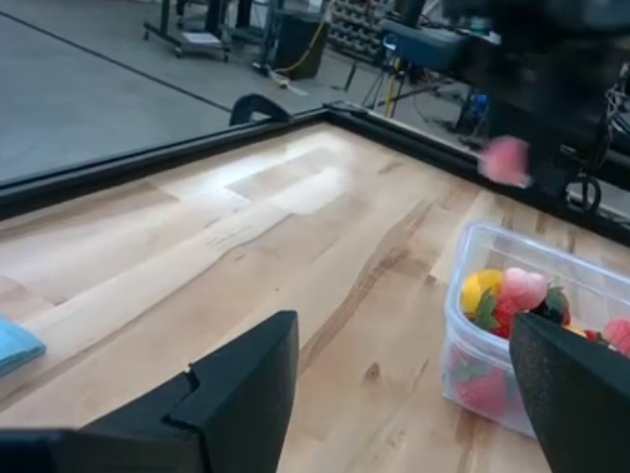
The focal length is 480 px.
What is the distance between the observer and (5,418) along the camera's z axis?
24.3 centimetres

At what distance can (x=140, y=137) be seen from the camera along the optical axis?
241.1 centimetres

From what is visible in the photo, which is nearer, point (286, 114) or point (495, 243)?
point (495, 243)

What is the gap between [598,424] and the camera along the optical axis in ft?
0.23

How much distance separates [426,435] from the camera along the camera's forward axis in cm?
28.6

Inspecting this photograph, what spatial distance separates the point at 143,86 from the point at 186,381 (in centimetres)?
326.4

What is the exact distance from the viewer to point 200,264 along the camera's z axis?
390 mm

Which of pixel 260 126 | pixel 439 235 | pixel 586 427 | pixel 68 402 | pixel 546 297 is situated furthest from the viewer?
pixel 260 126

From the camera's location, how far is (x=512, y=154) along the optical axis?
0.32 meters

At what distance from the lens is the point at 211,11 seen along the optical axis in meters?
3.85

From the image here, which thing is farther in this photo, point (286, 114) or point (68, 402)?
point (286, 114)

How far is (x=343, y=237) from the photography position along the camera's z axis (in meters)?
0.49

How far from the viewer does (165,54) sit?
3.77m

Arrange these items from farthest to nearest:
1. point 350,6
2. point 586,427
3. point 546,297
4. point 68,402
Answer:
1. point 350,6
2. point 546,297
3. point 68,402
4. point 586,427

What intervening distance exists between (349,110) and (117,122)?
1.97 metres

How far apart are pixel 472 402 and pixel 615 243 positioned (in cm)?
52.8

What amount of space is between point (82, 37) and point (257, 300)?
3897 mm

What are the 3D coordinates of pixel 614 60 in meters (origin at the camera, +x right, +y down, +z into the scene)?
(0.190, -0.112, 0.288)

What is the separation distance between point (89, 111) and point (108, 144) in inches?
15.56

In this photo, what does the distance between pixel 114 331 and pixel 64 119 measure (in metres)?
2.40

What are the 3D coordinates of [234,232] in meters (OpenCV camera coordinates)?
(-0.071, -0.004, 0.447)

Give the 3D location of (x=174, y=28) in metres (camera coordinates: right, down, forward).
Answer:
(-1.071, -1.595, 3.840)

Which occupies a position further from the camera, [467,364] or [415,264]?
[415,264]
